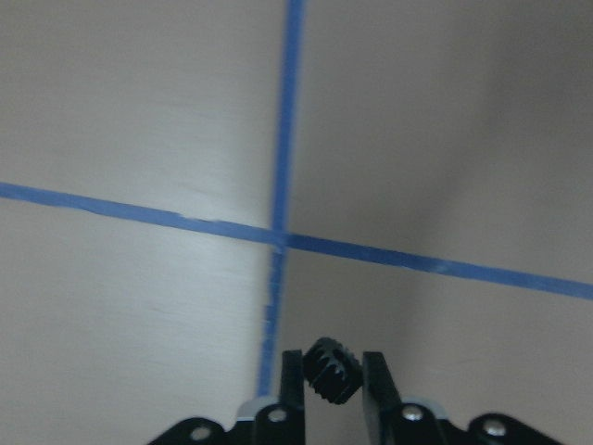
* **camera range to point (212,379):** 31 cm
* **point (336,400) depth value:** 16 cm
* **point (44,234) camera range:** 29 cm
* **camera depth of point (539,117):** 25 cm
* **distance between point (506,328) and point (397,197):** 11 cm
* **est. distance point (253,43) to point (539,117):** 17 cm
